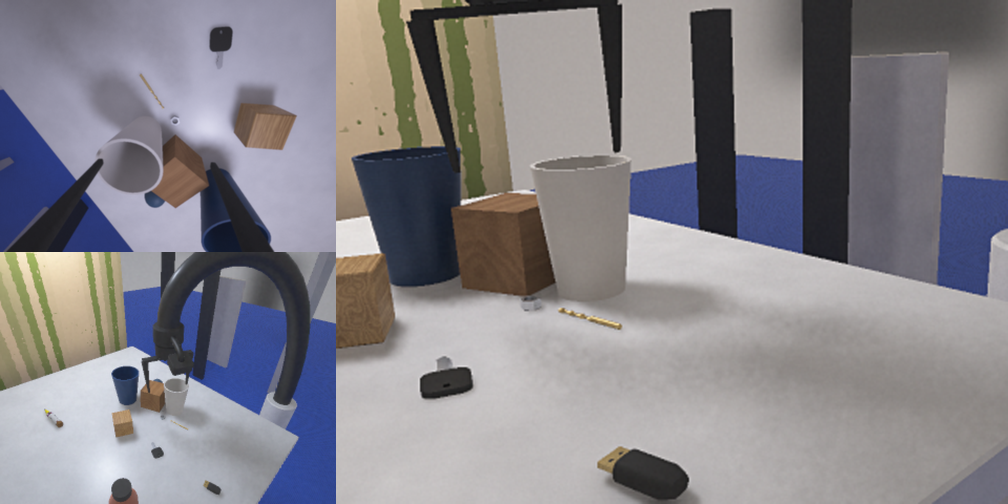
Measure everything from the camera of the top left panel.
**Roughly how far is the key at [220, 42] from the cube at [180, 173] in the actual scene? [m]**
Looks like 0.171 metres.

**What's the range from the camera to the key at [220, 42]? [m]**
Approximately 0.187 metres.

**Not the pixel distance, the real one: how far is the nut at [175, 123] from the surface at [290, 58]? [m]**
About 0.171 metres, straight-line.

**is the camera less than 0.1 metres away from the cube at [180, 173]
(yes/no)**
no

